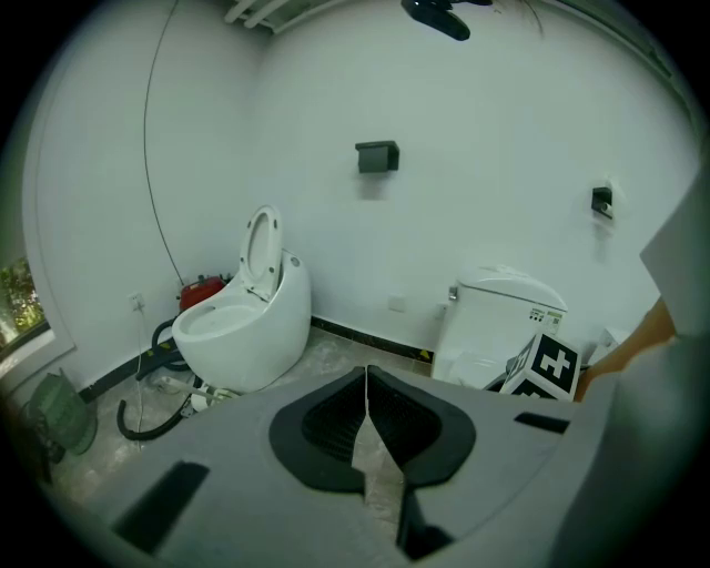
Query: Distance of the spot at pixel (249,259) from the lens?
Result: 30.0 in.
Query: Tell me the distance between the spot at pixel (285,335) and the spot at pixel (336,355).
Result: 14.7 in.
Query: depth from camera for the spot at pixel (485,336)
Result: 17.0 in.
